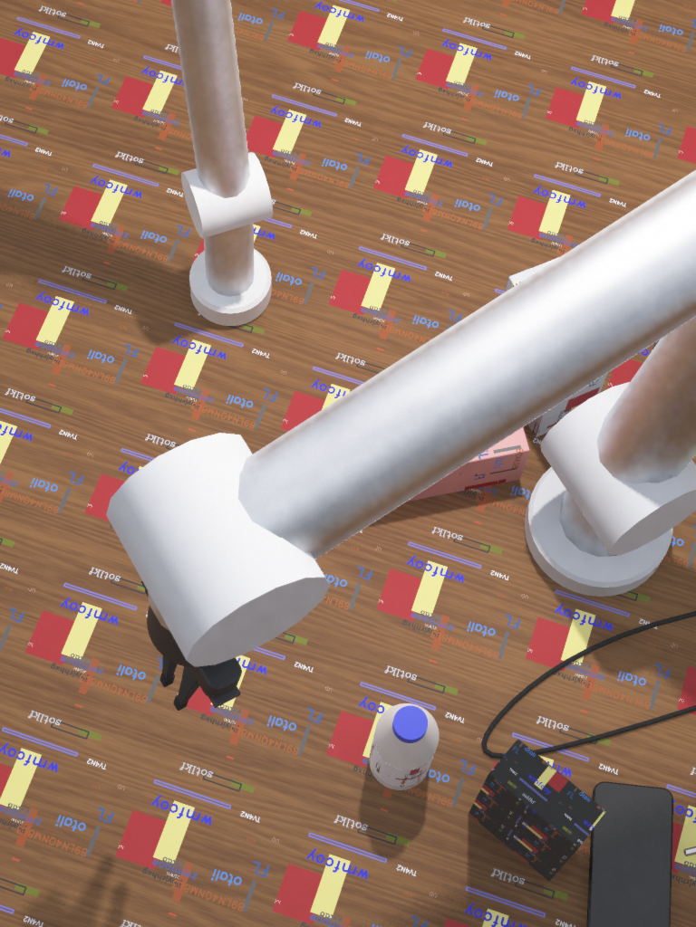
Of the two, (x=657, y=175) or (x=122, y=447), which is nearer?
(x=122, y=447)

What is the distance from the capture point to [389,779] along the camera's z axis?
5.124 feet

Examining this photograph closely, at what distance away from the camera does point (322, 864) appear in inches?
61.41

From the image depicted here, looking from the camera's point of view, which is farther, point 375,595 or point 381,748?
point 375,595

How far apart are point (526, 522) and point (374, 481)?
0.584 m

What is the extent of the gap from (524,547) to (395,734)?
29.1 cm

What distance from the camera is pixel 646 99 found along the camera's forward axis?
1909 mm

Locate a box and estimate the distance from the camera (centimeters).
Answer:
[535, 810], 142.5 centimeters

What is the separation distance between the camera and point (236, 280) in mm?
1720

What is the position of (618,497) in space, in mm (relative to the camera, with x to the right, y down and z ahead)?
(238, 30, 1506)

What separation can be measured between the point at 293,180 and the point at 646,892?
2.701 feet

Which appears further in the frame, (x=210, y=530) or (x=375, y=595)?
(x=375, y=595)

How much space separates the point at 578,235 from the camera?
1835mm

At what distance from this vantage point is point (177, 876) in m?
1.550

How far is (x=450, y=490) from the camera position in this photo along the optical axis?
5.585 feet

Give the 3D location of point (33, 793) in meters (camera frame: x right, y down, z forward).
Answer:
(-0.289, 0.303, 1.574)

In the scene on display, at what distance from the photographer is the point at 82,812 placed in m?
1.569

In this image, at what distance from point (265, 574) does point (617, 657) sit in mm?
645
